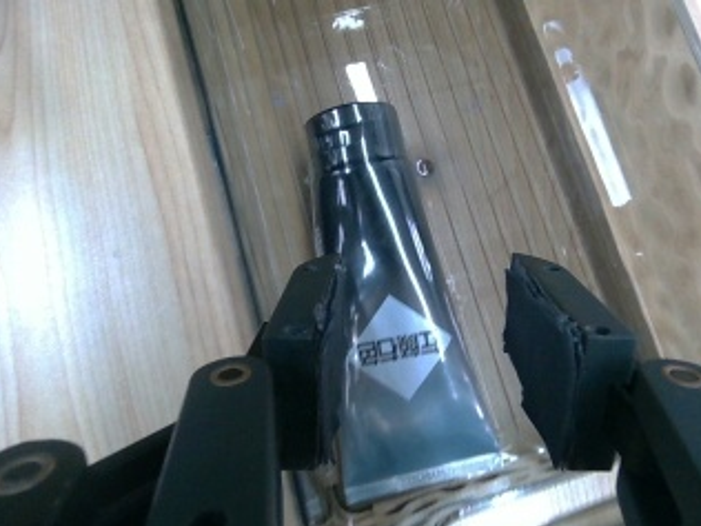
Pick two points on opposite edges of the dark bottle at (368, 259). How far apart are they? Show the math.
Actual span ≈ 13.8 cm
Edges: (332, 110), (424, 485)
Span in pixels = √((424 - 332)² + (485 - 110)²) = 386 px
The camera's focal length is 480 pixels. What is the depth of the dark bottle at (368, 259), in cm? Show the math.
Depth = focal length × actual span / span in pixels = 480 × 13.8 / 386 = 17.2 cm
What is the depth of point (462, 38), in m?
0.23
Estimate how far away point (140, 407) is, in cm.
18.9
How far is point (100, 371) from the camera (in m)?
0.19
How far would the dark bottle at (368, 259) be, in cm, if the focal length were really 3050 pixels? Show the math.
Depth = focal length × actual span / span in pixels = 3050 × 13.8 / 386 = 109.0 cm
